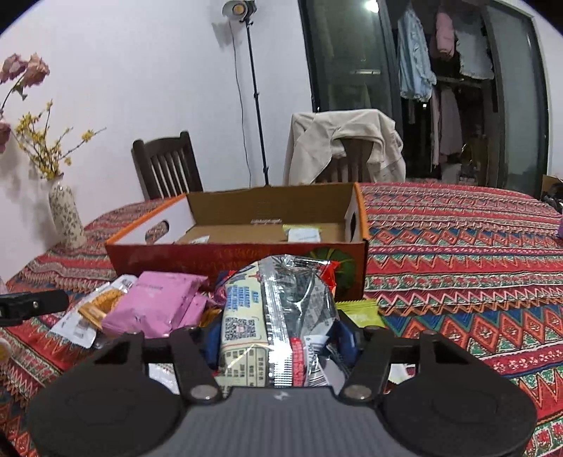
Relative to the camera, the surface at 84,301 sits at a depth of 0.219 m.
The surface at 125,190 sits 0.836 m from the camera.
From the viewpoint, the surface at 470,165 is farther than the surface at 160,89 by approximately 1.980 m.
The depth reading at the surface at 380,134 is 1.036 m.
